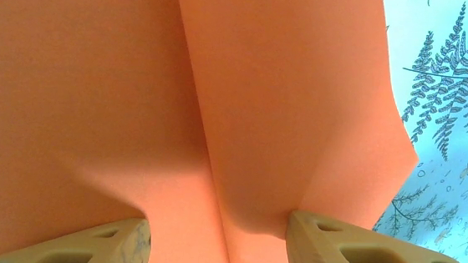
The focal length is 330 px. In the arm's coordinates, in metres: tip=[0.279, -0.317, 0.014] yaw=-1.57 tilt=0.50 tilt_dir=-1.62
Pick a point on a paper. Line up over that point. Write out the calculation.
Paper: pixel (195, 56)
Where the gripper would land: (204, 214)
Error right in the image ≈ -0.001 m
Error up in the image ≈ 0.051 m
Image right, in the arm's axes = (cos(yaw), sin(yaw)) = (cos(-1.57), sin(-1.57)) = (0.001, -1.000)
Image up, in the arm's axes = (-sin(yaw), cos(yaw)) = (1.000, 0.001)
Move = error right × image right + error up × image up = -0.001 × (0.001, -1.000) + 0.051 × (1.000, 0.001) = (0.051, 0.001) m
Goal = tip + move = (0.279, -0.317) + (0.051, 0.001) = (0.330, -0.316) m
Length of the move = √(0.051² + 0.001²) = 0.051 m
Already lined up (within 0.02 m)? 0.051 ≥ 0.02, so no
